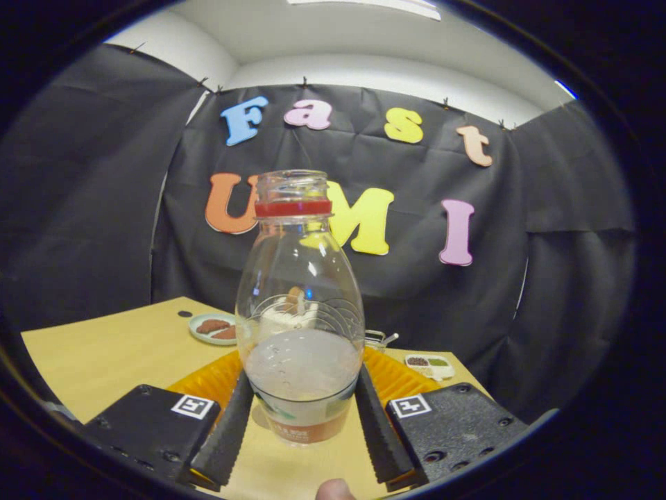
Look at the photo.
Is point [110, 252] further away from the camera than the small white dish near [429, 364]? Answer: Yes.
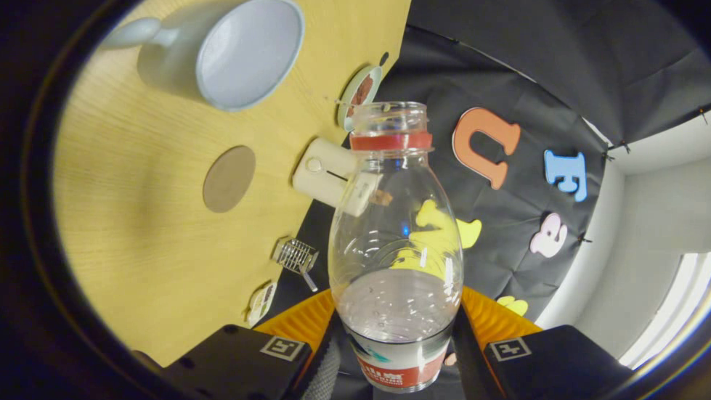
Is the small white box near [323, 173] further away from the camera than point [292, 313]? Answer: Yes.
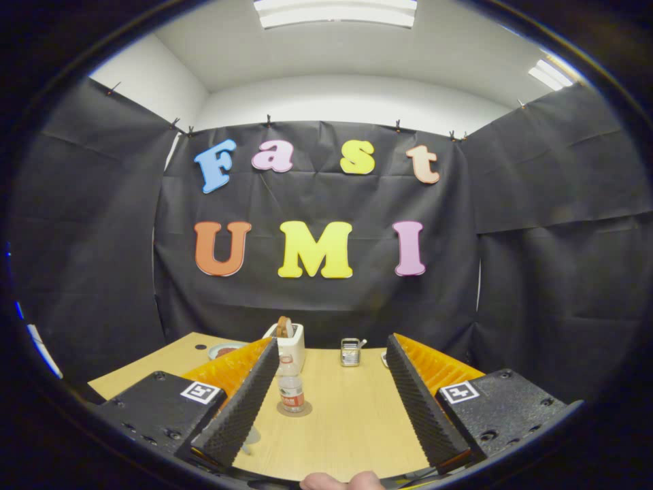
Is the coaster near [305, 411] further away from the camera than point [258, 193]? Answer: No.
